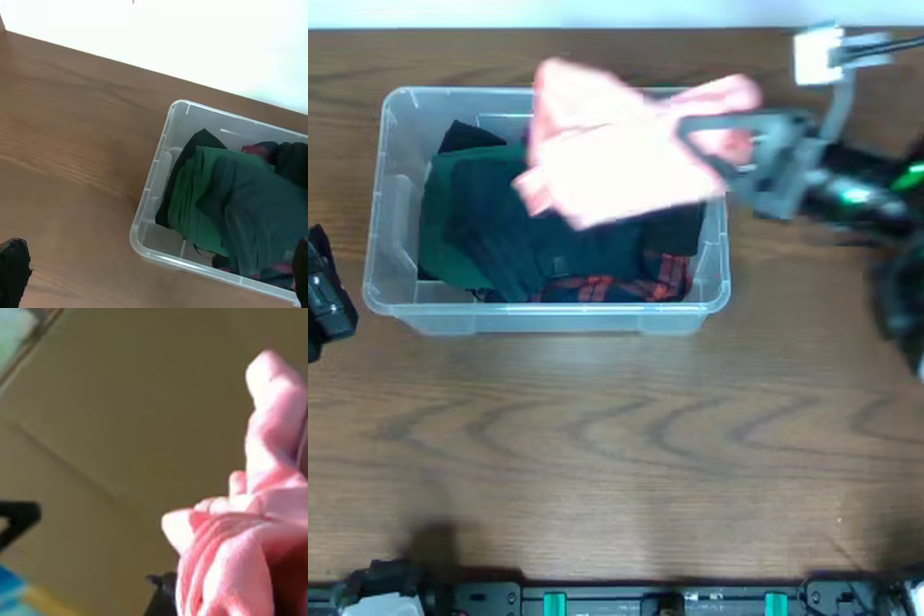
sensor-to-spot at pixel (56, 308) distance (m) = 0.873
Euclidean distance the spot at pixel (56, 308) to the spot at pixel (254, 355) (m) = 0.347
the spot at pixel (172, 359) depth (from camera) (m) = 0.897
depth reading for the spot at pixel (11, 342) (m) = 0.884
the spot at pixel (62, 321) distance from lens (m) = 0.878
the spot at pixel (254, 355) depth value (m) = 0.895
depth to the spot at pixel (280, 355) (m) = 0.895
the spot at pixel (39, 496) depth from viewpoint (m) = 0.954
